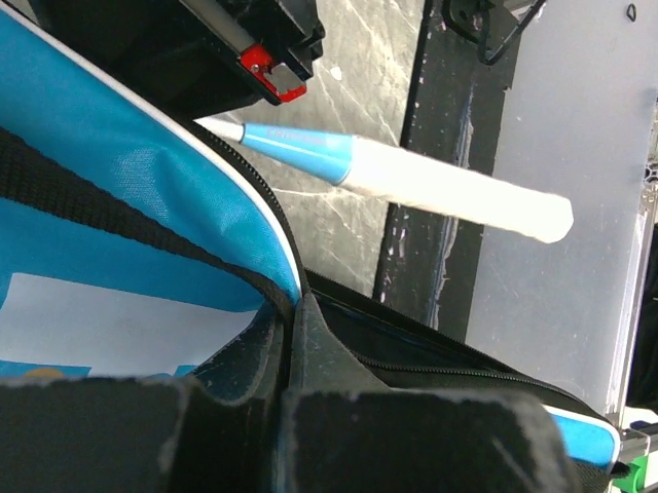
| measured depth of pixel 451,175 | 21.0 cm |
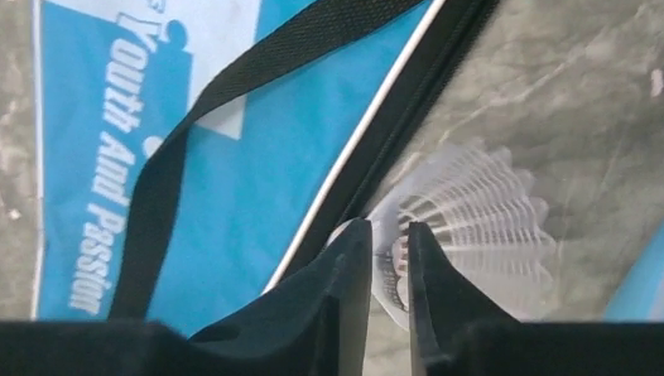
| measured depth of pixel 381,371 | 24.2 cm |
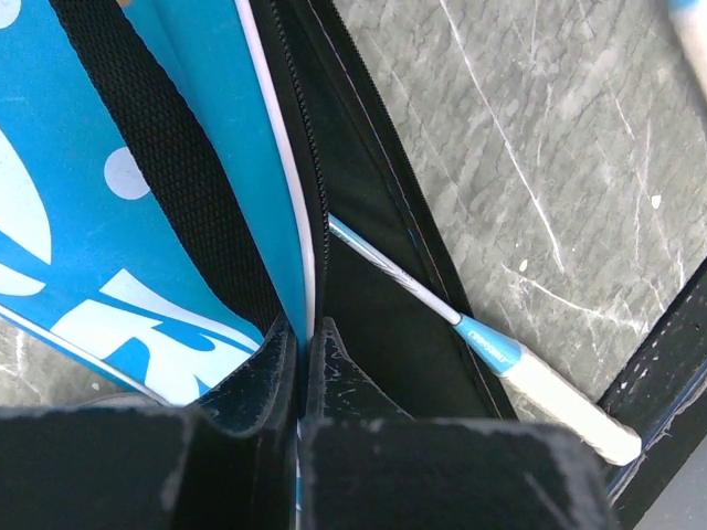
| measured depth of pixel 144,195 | 23.0 cm |
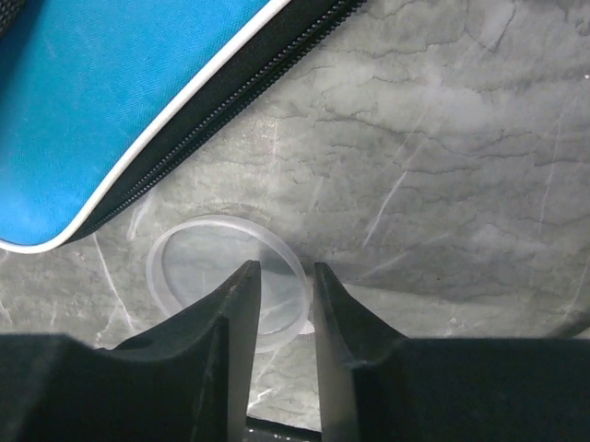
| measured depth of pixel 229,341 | 8.8 cm |
